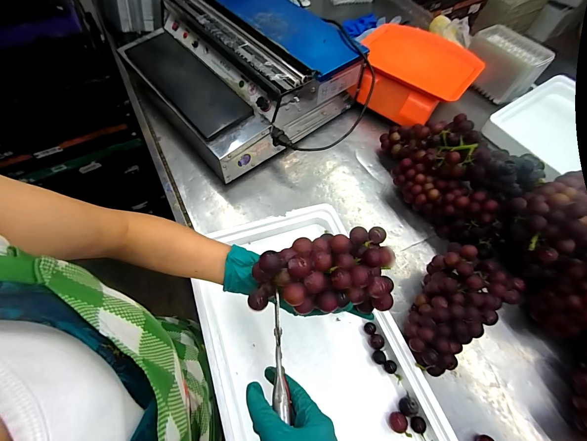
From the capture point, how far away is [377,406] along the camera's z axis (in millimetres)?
450

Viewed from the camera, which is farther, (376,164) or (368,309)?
(376,164)

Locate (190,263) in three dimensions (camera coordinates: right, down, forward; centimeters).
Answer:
(-13.0, 5.4, 35.0)

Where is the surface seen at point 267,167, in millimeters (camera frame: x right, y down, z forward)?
(-67, -137, 718)

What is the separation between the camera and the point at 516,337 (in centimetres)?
54.0

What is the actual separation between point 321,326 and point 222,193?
37.8 cm

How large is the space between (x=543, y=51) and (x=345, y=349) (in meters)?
0.99

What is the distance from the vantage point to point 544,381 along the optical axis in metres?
0.51

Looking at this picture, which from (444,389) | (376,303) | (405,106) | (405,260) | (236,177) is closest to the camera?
(376,303)

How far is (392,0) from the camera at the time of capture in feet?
3.94

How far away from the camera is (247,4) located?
34.68 inches

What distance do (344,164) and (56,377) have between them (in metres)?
0.67

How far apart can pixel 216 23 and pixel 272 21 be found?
14.5 centimetres

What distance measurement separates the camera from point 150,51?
766 millimetres

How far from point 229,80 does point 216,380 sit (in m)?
0.65

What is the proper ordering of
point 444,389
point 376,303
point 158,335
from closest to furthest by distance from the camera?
1. point 158,335
2. point 376,303
3. point 444,389

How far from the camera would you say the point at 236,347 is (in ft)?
1.52

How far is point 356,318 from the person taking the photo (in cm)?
51.7

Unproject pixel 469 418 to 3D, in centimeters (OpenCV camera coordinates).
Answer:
(29.6, 33.2, 46.8)

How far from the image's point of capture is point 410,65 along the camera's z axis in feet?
2.39

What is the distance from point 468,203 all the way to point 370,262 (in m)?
0.34

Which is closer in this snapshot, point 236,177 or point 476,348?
point 476,348

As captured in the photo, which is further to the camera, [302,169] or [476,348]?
[302,169]
